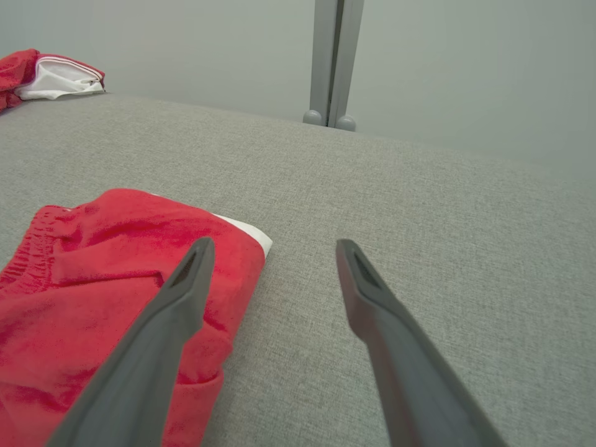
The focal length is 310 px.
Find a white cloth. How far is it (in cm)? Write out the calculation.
Pixel: (63, 76)
Edges: (58, 56), (59, 95)
Size in the image = sqrt((59 - 58)^2 + (95 - 56)^2) = 39 px
Actual size: about 5.7 cm
Depth = focal length * actual size / size in the image = 310 * 5.7 / 39 = 45.3 cm
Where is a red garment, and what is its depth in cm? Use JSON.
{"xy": [28, 337], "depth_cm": 13.7}
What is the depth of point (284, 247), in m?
0.227
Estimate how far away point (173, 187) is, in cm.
27.9
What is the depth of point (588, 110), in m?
0.470
